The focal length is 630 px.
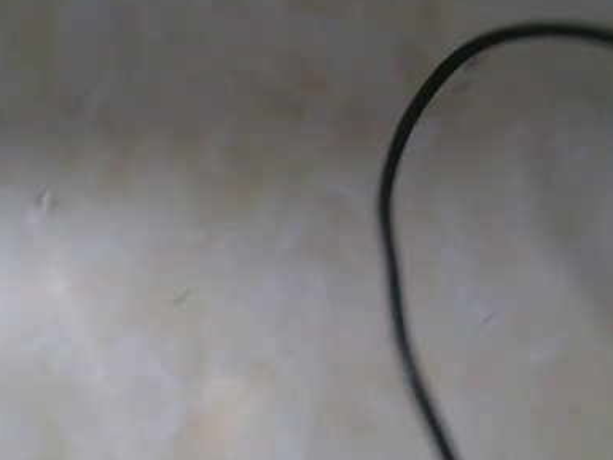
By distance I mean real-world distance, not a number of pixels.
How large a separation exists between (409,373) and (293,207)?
0.047m

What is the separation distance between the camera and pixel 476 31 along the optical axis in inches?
5.91

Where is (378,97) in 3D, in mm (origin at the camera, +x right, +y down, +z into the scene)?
(17, -31, 150)

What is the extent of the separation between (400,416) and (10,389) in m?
0.093

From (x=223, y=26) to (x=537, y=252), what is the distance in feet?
0.298

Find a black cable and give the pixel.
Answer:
(386, 223)

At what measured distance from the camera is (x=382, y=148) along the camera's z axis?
0.149 metres

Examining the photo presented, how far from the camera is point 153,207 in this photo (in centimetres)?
15.1

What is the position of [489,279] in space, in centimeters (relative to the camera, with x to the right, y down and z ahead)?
(4.3, 1.2, 14.4)

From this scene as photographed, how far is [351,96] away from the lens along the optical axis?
0.493ft

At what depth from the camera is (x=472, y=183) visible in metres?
0.147

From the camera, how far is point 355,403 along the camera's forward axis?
0.143 metres

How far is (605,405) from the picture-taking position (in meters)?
0.139

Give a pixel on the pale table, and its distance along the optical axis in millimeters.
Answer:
(137,271), 150 millimeters

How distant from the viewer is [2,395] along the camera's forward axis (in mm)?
149

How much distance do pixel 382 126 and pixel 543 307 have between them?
56 mm
